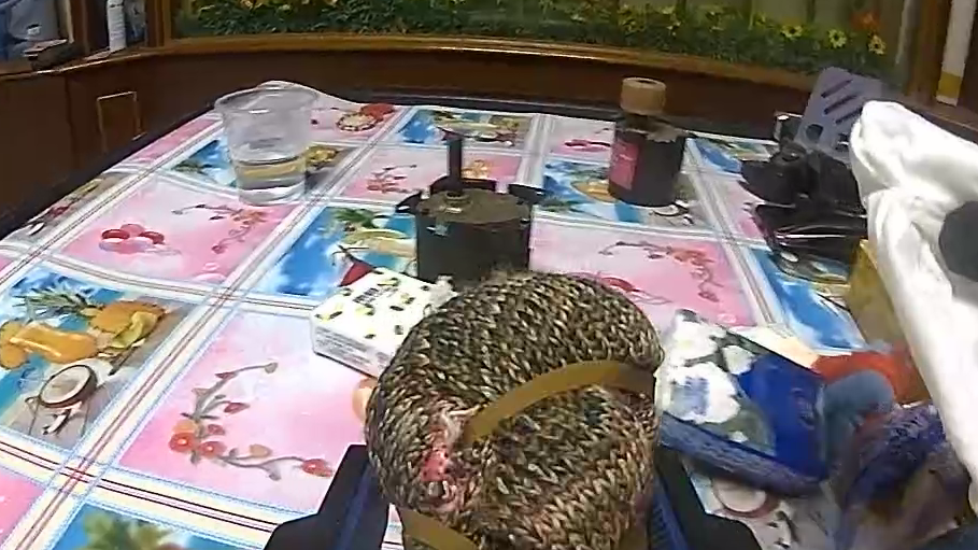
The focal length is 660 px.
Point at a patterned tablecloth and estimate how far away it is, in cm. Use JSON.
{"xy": [11, 446], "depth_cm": 21.9}
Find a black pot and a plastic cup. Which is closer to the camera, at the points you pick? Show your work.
Black pot: at (471, 227), depth ≈ 30.5 cm
Plastic cup: at (265, 139), depth ≈ 44.2 cm
Depths: 30.5 < 44.2
Closer to the camera: black pot
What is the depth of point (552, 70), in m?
1.326
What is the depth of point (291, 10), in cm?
136.5
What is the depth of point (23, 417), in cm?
23.6
